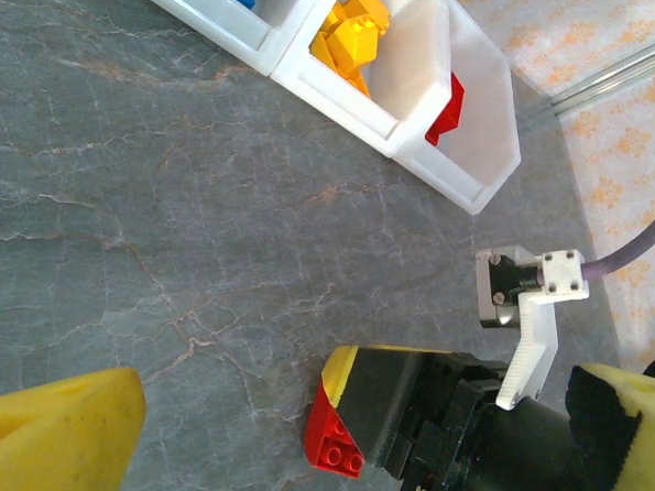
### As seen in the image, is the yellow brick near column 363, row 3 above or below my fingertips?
above

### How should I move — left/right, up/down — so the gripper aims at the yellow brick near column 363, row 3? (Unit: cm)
right by 0.8, up by 8.5

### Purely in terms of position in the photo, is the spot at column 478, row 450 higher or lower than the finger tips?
lower

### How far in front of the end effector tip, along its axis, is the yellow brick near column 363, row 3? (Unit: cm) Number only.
36.9

